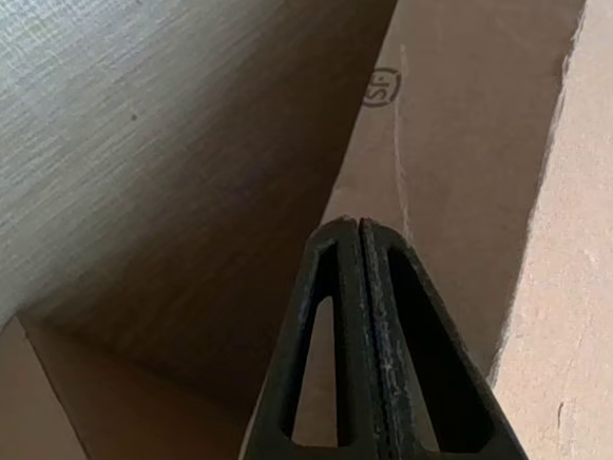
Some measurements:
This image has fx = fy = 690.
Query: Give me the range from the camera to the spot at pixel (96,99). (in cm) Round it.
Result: 21 centimeters
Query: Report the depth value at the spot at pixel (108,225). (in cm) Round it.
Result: 23 centimeters
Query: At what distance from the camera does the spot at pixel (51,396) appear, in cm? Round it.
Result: 19 centimeters
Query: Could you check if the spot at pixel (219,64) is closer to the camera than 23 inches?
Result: Yes
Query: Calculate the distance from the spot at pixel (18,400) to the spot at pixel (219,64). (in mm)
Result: 126 millimeters
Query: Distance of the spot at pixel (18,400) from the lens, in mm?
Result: 195 millimeters
